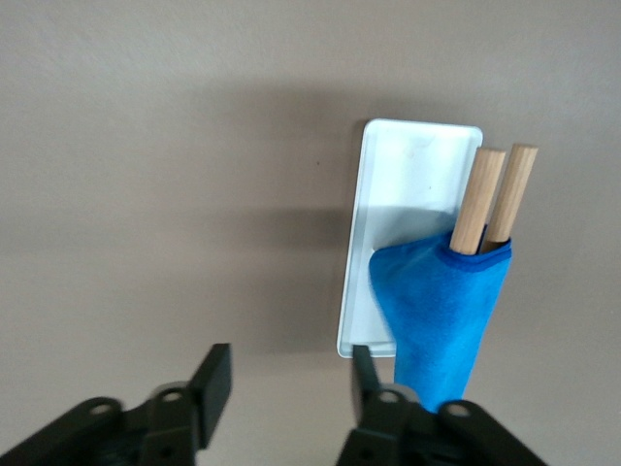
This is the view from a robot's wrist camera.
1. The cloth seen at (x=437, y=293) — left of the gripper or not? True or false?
false
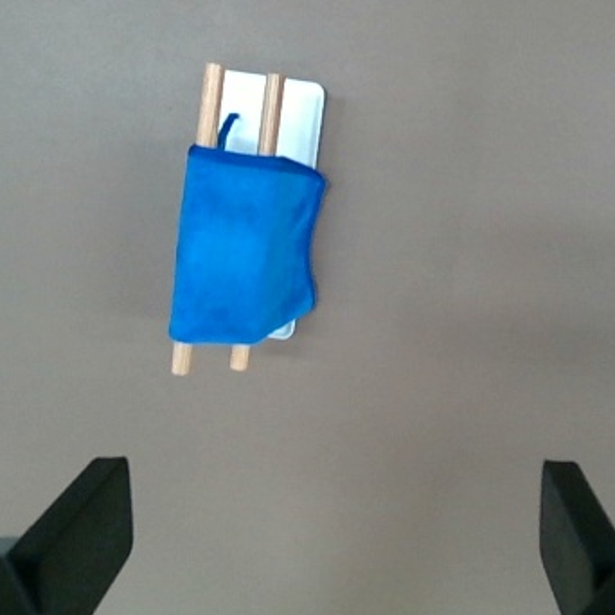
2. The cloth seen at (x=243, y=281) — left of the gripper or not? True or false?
true
